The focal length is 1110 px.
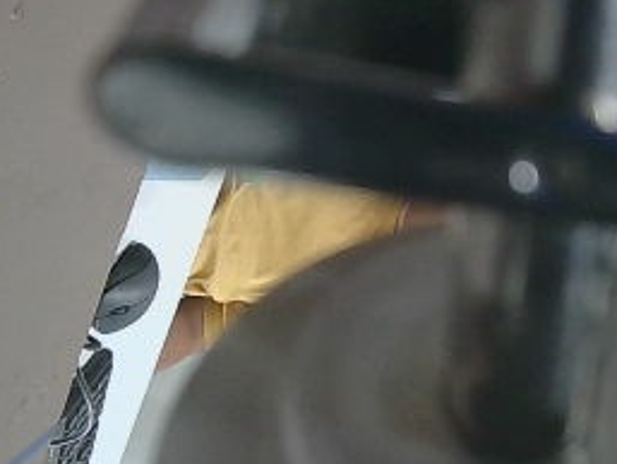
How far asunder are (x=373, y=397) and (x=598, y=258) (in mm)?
35

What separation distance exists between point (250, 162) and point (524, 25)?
28 mm

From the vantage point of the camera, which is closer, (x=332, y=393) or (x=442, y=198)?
(x=442, y=198)

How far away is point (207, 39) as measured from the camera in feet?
0.356

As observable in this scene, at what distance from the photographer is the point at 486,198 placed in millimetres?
102

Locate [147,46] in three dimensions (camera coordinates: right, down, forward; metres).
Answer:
(-0.015, -0.017, 0.104)

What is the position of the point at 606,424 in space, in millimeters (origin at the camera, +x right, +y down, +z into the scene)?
(35, 22, 128)

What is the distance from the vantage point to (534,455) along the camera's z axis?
0.407 feet

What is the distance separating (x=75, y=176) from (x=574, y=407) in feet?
1.439

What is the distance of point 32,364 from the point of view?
23.28 inches

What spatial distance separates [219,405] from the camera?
0.459 ft

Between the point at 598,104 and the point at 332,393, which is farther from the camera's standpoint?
the point at 332,393

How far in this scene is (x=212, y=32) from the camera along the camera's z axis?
0.111m

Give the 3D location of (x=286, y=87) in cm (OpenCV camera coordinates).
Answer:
(-0.2, -1.3, 10.3)

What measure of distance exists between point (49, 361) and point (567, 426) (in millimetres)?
531

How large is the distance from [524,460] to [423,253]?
0.033 meters

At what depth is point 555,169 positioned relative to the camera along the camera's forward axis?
99 millimetres

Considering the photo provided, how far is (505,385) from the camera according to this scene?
119 mm

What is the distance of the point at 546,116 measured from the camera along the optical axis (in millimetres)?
99

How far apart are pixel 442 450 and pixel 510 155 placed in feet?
0.137
